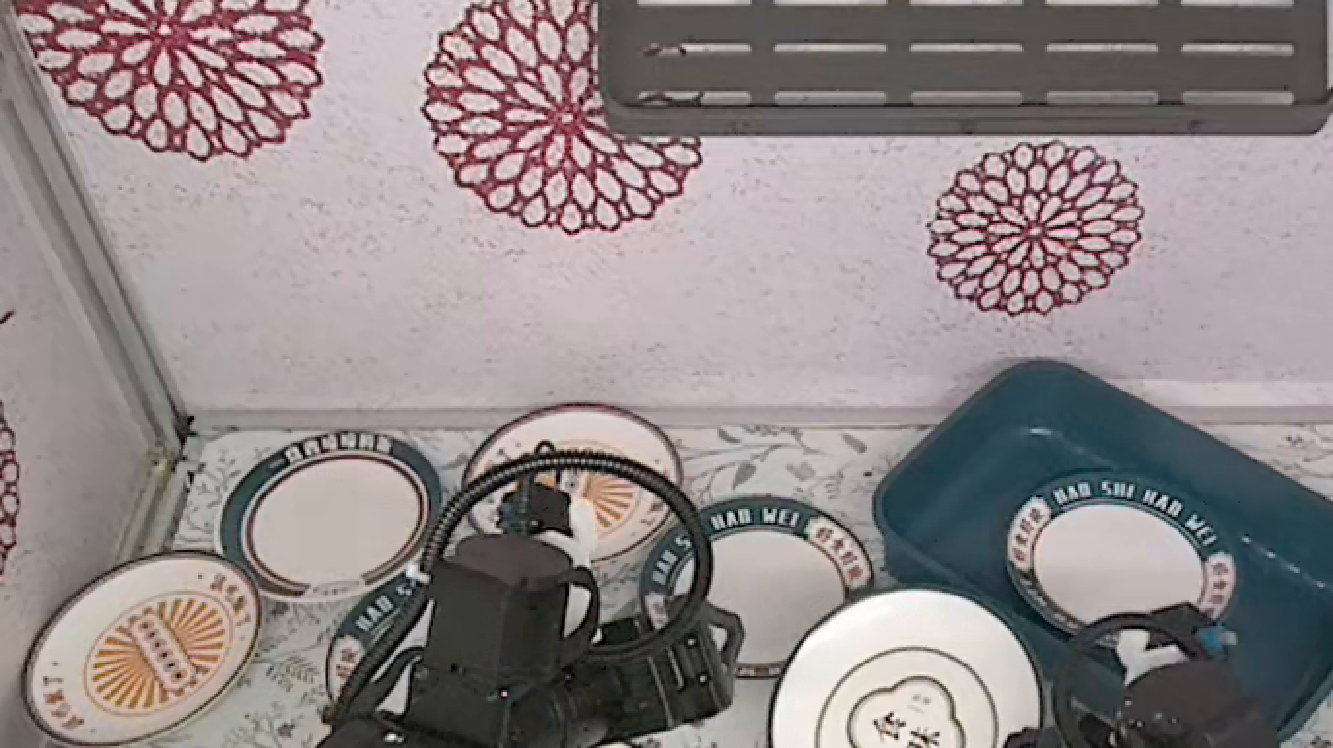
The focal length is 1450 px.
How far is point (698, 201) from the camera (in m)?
1.13
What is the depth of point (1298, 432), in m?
1.25
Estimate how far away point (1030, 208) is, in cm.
114.8
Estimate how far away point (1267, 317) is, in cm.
123.6
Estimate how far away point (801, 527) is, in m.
1.16
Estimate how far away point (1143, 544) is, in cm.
114.6
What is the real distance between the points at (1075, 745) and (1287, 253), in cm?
58.2
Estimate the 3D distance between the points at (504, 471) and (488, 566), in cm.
4.7
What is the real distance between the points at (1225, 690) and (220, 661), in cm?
73.9
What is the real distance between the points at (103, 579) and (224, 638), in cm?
12.9
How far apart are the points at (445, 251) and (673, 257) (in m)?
0.18
